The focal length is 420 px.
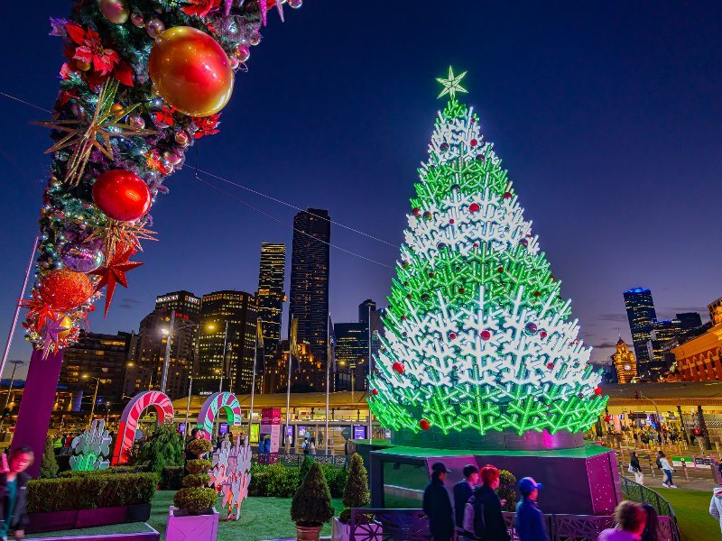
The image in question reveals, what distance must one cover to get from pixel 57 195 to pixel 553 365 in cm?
1119

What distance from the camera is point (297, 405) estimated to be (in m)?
33.4

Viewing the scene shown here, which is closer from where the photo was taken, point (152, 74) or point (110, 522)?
point (152, 74)

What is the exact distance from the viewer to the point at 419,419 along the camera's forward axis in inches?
468

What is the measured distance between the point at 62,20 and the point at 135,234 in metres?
3.29

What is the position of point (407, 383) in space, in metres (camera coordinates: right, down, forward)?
(1.30, 3.15, 11.78)

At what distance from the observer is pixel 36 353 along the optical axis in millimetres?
8619

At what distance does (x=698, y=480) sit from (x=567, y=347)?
14.4 meters

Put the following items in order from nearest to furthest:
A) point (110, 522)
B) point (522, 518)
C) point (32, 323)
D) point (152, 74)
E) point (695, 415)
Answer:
point (152, 74), point (522, 518), point (32, 323), point (110, 522), point (695, 415)

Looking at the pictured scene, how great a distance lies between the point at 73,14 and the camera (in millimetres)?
5475

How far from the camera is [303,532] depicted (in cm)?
801

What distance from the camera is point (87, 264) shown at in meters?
7.70

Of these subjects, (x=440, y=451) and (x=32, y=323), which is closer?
(x=32, y=323)

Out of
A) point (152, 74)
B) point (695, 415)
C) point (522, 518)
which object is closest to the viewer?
point (152, 74)

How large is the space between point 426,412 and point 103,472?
8783 millimetres

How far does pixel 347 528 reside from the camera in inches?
311

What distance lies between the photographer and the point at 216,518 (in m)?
8.30

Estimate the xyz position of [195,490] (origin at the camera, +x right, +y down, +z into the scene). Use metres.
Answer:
(-3.27, 4.38, 8.39)

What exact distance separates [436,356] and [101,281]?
7.89 metres

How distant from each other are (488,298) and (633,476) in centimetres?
1580

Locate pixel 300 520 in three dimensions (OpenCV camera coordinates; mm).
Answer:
(-1136, 4786, 8087)

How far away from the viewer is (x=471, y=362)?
10.9 m

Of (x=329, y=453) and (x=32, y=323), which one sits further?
(x=329, y=453)
